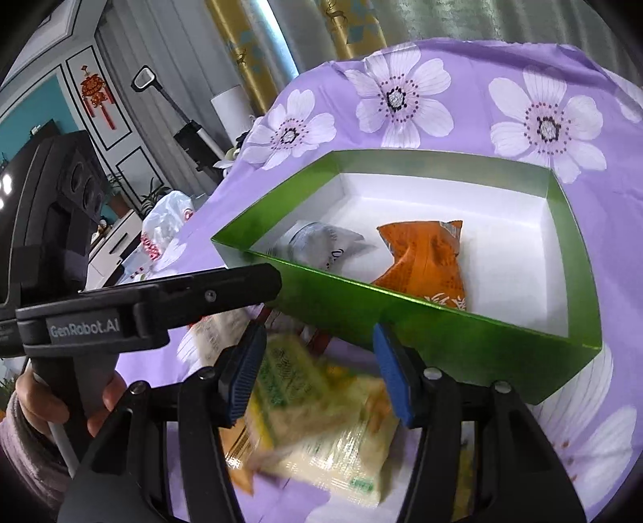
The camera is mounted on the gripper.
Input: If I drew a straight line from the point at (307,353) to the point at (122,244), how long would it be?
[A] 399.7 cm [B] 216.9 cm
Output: B
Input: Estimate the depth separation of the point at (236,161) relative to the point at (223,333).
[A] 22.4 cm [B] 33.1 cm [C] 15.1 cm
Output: B
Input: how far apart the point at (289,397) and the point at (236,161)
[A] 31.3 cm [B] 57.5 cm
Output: B
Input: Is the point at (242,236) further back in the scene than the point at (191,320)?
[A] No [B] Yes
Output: B
